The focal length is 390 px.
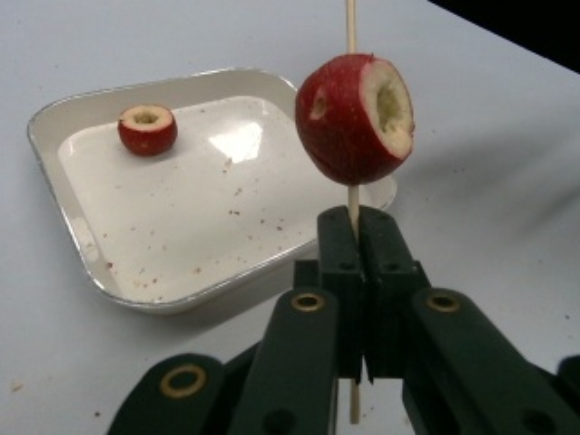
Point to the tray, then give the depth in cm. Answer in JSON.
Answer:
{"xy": [71, 225], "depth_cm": 16.2}

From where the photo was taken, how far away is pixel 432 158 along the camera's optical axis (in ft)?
0.836

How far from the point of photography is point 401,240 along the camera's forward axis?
3.42 inches

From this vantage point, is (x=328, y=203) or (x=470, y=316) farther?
(x=328, y=203)

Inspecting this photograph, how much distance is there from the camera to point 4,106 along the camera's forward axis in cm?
24.0

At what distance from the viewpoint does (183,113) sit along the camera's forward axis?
0.252m

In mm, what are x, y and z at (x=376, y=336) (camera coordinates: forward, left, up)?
(77, -17, -23)

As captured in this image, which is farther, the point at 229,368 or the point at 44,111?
the point at 44,111

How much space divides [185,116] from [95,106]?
0.164ft

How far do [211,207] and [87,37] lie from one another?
0.214 meters

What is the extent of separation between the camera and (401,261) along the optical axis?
0.259 ft

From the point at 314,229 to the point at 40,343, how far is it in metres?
0.120

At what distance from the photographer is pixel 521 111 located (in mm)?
316

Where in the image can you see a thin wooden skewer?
(348, 22)

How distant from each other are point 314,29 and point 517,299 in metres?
0.311

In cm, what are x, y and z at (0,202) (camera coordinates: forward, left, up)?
(19.0, 13.4, 0.7)

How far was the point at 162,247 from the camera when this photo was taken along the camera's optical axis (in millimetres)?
177

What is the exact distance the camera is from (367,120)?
0.081m

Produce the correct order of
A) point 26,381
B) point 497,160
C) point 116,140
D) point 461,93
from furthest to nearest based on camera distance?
point 461,93, point 497,160, point 116,140, point 26,381
